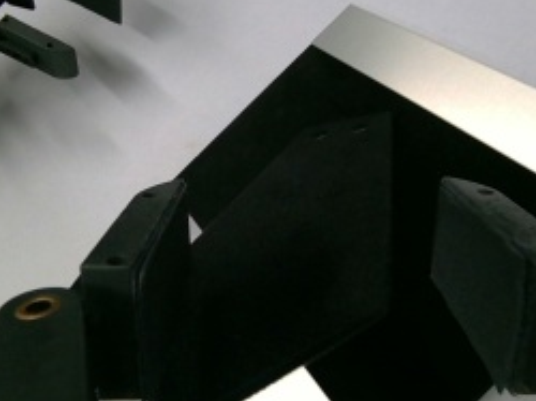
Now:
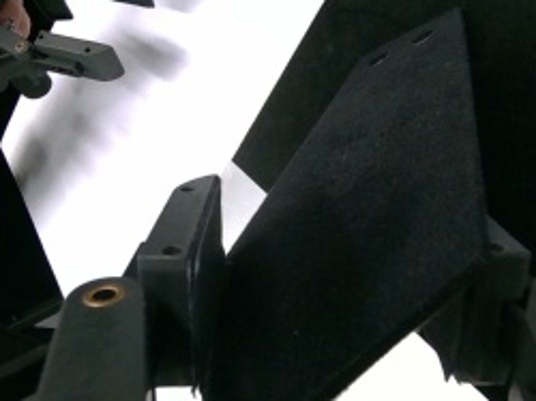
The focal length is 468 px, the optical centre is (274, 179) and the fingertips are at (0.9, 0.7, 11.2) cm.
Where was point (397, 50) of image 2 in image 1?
[337, 132]
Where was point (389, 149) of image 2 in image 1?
[323, 211]
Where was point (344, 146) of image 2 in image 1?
[284, 200]
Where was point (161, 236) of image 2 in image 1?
[111, 244]
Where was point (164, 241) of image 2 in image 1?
[111, 249]
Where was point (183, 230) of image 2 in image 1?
[134, 238]
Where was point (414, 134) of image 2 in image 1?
[345, 205]
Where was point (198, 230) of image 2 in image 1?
[150, 238]
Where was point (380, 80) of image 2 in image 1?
[320, 153]
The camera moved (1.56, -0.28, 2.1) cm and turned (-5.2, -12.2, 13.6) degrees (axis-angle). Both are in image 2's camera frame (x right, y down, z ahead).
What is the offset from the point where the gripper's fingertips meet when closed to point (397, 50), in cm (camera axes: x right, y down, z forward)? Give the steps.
In image 1: (337, 132)
Lens distortion: small
Corrected for the turn = (337, 132) rotated by (5.2, 12.2, -13.6) degrees = (425, 58)
Parallax in x = 425 − 397 = 28 px
Pixels from centre = 425 − 274 = 151 px
Depth = (focal length × move right − pixels from centre × move ahead) ÷ parallax = (468 × 1.56 − 151 × 2.1) ÷ 28 = (730.08 − 317.1) ÷ 28 = 412.98 ÷ 28 = 14.7 cm
Right of the camera = (x − centre x) × depth ÷ focal length = (397 − 274) × 14.7 ÷ 468 = 3.9 cm
Down from the camera = (y − centre y) × depth ÷ focal length = (50 − 179) × 14.7 ÷ 468 = -4.1 cm
Offset = (right, down, depth) − fingertips = (3.9, -4.1, 14.7) − (0.9, 0.7, 11.2) = (3.0, -4.8, 3.5) cm
Is that point where the fingertips would close? no
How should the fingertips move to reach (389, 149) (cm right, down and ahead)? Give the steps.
In image 1: (323, 211)
Lens distortion: small
Corrected for the turn = (323, 211) rotated by (5.2, 12.2, -13.6) degrees = (428, 144)
Parallax in x = 428 − 389 = 39 px
Pixels from centre = 428 − 274 = 154 px
Depth = (focal length × move right − pixels from centre × move ahead) ÷ parallax = (468 × 1.56 − 154 × 2.1) ÷ 39 = (730.08 − 323.4) ÷ 39 = 406.68 ÷ 39 = 10.4 cm
Right of the camera = (x − centre x) × depth ÷ focal length = (389 − 274) × 10.4 ÷ 468 = 2.6 cm
Down from the camera = (y − centre y) × depth ÷ focal length = (149 − 179) × 10.4 ÷ 468 = -0.7 cm
Offset = (right, down, depth) − fingertips = (2.6, -0.7, 10.4) − (0.9, 0.7, 11.2) = (1.7, -1.4, -0.8) cm
Is that point where the fingertips would close? maybe
